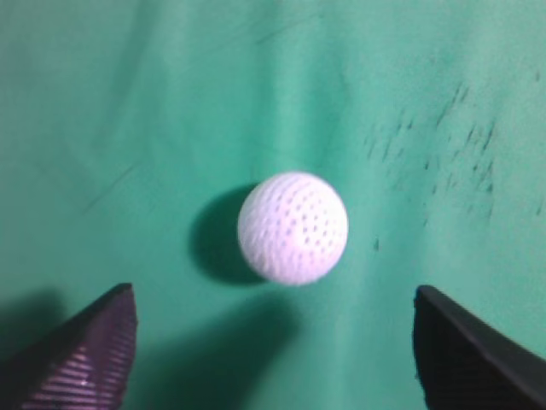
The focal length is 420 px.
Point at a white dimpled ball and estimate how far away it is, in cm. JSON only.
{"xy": [293, 225], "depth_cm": 13.8}
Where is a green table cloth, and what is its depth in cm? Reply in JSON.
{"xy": [147, 110], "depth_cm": 17.8}
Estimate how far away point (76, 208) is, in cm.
18.0
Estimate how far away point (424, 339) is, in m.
0.109
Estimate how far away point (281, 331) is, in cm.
17.9
